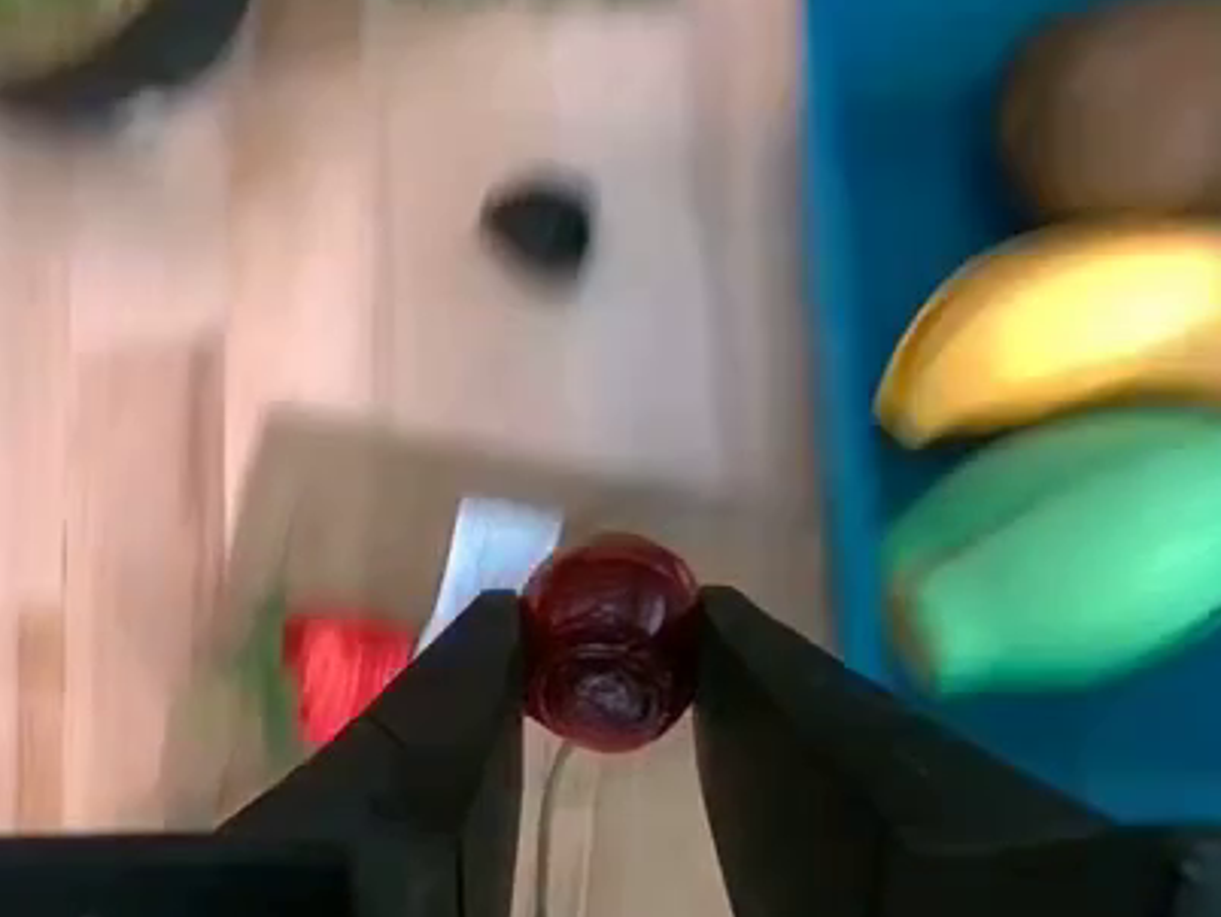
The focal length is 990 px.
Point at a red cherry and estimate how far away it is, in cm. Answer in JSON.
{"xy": [615, 593], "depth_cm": 9.9}
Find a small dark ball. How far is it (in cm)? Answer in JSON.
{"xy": [536, 207], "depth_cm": 22.8}
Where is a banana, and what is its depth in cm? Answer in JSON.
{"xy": [1107, 311], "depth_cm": 19.2}
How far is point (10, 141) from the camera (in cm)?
26.7
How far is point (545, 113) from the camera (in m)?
0.244
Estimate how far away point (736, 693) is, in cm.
8.4
